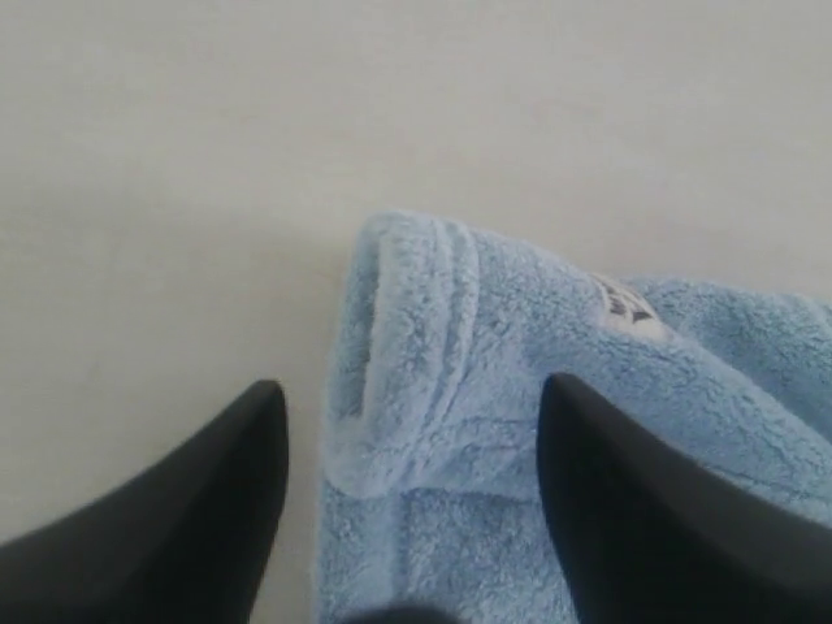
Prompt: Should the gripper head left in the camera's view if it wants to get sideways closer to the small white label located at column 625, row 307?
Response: no

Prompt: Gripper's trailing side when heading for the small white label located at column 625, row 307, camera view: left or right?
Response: left

